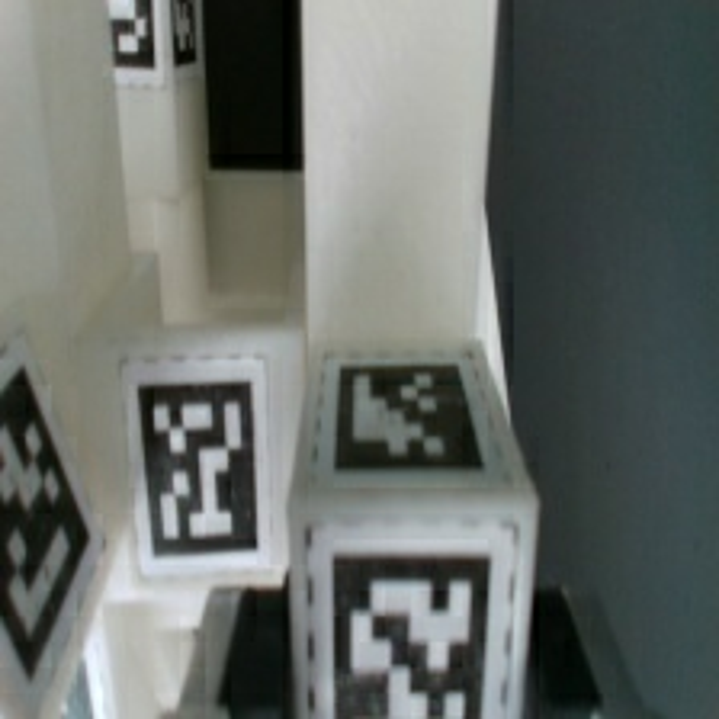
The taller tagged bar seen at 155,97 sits 147 millimeters from the camera.
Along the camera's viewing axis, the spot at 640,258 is 201 millimeters out.
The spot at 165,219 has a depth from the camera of 155 millimeters.
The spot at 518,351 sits 205 millimeters from the camera.
